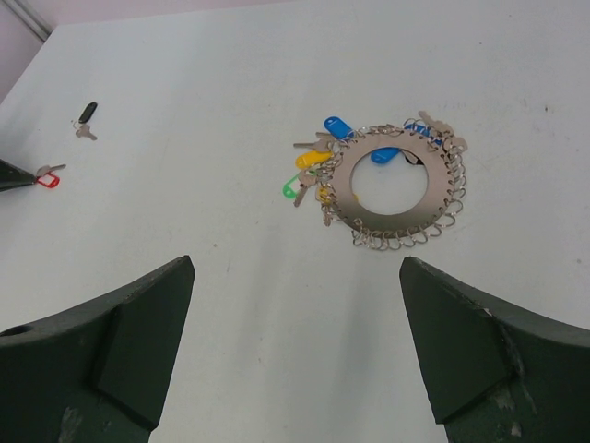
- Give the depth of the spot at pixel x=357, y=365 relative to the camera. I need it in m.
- 0.337 m.
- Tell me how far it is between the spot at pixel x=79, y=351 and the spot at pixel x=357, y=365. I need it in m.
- 0.301 m.
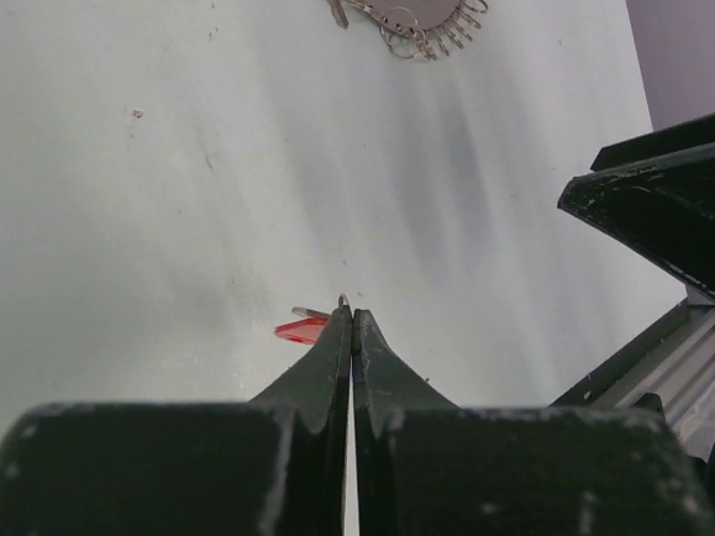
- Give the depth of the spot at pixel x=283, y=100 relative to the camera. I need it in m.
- 0.257 m.
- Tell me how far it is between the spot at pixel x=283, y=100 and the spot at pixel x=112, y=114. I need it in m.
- 0.086 m.
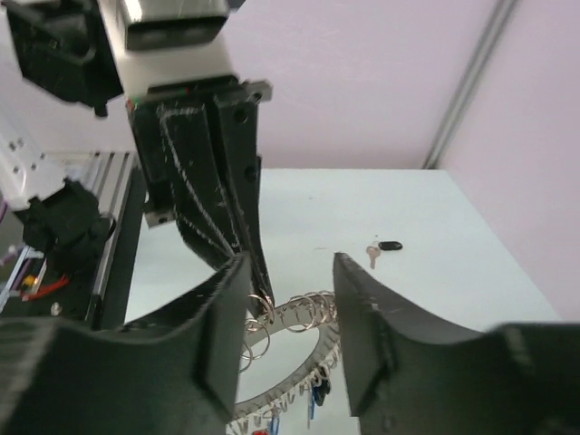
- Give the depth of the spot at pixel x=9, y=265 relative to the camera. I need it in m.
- 0.529 m.
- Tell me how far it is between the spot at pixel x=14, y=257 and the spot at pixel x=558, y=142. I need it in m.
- 0.902 m.
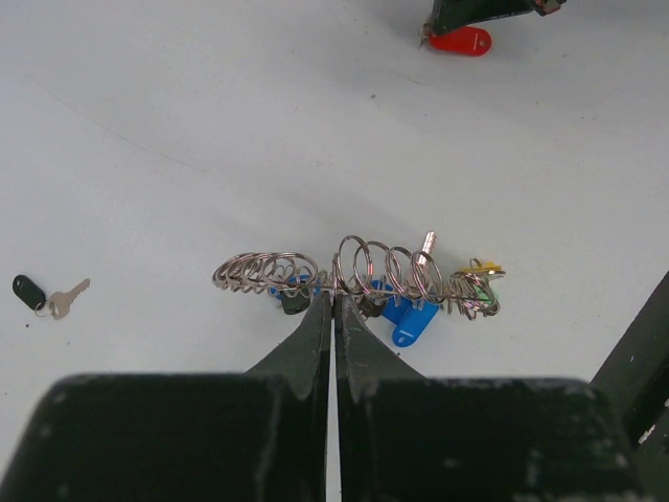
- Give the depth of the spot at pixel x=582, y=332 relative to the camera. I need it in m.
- 0.281 m.
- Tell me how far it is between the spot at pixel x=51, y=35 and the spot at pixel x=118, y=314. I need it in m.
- 0.314 m.
